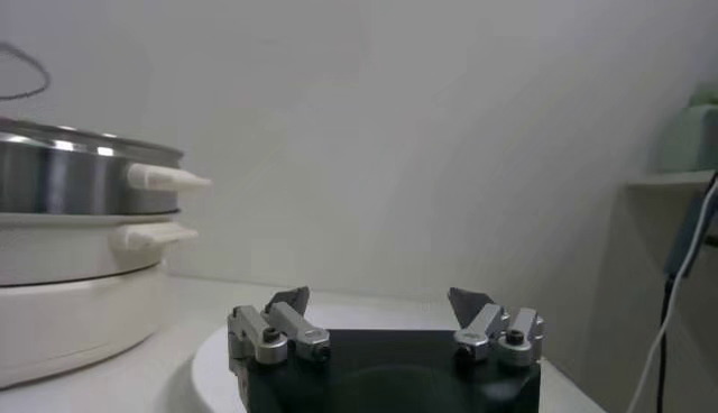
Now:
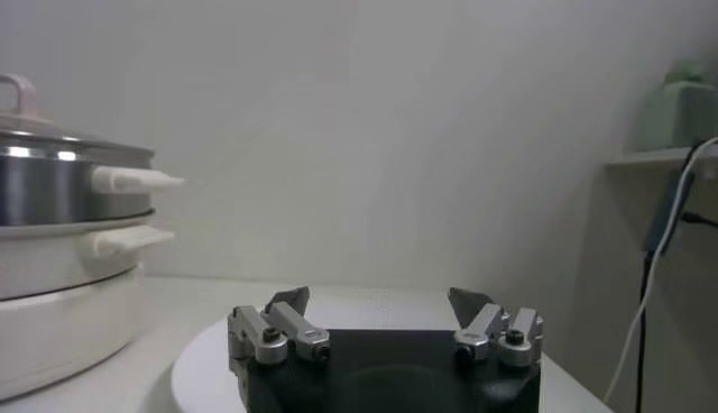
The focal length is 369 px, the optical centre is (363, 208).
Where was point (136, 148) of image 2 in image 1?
[168, 148]
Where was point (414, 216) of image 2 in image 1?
[430, 227]
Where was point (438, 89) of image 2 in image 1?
[458, 103]
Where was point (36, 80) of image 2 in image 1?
[75, 82]
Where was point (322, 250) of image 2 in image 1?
[337, 258]
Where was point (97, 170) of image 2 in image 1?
[132, 166]
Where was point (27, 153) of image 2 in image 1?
[71, 147]
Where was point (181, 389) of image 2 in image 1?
[200, 381]
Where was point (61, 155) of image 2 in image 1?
[100, 150]
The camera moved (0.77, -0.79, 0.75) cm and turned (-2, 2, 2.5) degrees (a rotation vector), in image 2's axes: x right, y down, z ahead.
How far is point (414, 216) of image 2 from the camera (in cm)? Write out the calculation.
Same point in image 1: (430, 227)
Lens distortion: small
Without the rotation = (430, 227) rotated by (2, -2, -2.5) degrees = (417, 211)
Parallax in y = 211 − 216 = -5 px, too small to triangulate
Estimated depth ≈ 74.4 cm
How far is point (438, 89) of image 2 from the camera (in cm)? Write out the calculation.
Same point in image 1: (458, 103)
Lens distortion: small
Without the rotation = (458, 103) rotated by (2, -2, -2.5) degrees = (440, 86)
Parallax in y = 86 − 89 = -3 px, too small to triangulate
Estimated depth ≈ 72.3 cm
